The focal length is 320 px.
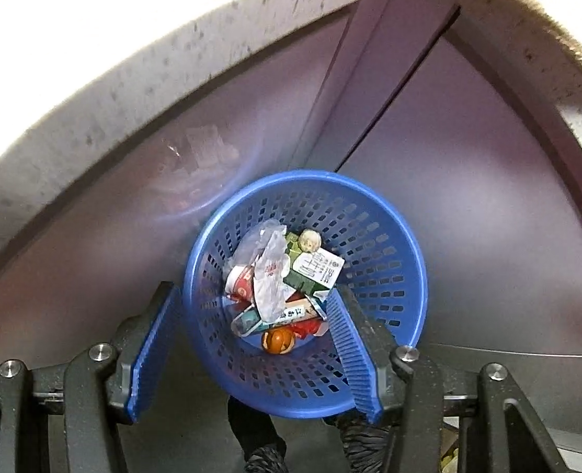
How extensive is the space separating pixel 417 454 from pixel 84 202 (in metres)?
0.155

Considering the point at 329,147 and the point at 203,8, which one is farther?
the point at 329,147

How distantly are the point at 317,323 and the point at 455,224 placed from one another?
29.9 centimetres

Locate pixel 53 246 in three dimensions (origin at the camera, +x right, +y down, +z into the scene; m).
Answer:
(-0.114, 0.007, 0.126)

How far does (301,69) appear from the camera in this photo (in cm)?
19.8

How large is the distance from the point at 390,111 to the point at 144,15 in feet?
0.868

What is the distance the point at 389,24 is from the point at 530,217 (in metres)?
0.196

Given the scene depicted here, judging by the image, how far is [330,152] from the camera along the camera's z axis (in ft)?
1.380

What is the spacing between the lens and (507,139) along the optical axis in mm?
196

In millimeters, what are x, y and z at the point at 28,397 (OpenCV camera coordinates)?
(-70, 47, 59)

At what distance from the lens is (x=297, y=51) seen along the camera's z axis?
6.71 inches

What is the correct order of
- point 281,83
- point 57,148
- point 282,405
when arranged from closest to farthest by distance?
point 57,148
point 281,83
point 282,405

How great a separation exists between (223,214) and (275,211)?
10.9 centimetres

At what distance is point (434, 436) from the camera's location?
2.16 inches

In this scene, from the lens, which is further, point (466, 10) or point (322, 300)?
point (322, 300)

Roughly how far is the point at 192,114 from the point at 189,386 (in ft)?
2.674

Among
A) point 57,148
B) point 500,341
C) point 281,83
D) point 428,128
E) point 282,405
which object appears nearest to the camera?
point 57,148

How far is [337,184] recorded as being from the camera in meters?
0.340

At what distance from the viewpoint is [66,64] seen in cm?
5.6

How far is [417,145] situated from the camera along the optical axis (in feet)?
0.938

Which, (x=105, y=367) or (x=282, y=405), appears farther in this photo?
(x=282, y=405)

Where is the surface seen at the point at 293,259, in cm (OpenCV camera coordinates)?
(0.3, 3.3, 47.8)

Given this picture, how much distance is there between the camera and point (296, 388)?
1.155ft
